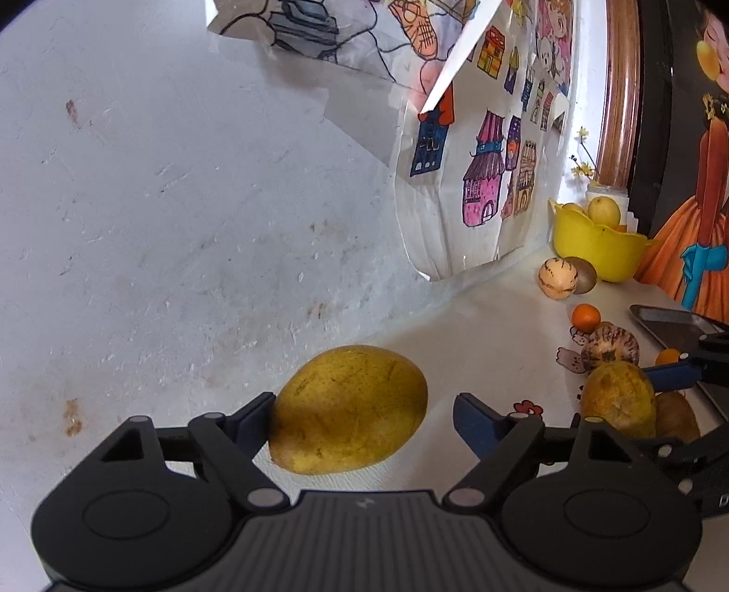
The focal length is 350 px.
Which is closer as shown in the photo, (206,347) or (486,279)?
(206,347)

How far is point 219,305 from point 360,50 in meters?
0.15

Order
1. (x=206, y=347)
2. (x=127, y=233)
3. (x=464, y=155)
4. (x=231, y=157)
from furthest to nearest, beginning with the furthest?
(x=464, y=155) → (x=206, y=347) → (x=231, y=157) → (x=127, y=233)

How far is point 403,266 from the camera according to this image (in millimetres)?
253

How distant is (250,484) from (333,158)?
0.15 metres

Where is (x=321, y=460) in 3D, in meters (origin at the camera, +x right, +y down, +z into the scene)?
(-0.016, 0.060, 0.114)

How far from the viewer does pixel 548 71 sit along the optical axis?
36.3 cm

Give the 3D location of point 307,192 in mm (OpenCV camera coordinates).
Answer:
(-28, -52, 164)

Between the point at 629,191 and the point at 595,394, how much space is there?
821mm

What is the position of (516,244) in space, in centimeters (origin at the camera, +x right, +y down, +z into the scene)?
(21.5, -7.5, 45.0)

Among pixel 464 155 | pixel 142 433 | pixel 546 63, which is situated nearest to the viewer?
pixel 142 433

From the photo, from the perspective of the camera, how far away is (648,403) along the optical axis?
0.446 feet

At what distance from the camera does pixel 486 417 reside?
109 mm

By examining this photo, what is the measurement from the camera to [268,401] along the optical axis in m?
0.12

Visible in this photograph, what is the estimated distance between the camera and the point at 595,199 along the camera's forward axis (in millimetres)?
423

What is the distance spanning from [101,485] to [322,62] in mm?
179

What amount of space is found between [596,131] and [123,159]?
30.05 inches

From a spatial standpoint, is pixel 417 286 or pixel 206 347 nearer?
pixel 206 347

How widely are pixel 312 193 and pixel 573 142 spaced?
623mm

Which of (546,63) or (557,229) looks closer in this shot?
(546,63)

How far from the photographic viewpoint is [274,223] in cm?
15.6

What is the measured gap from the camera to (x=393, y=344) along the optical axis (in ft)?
0.80

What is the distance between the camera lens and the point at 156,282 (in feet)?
0.39
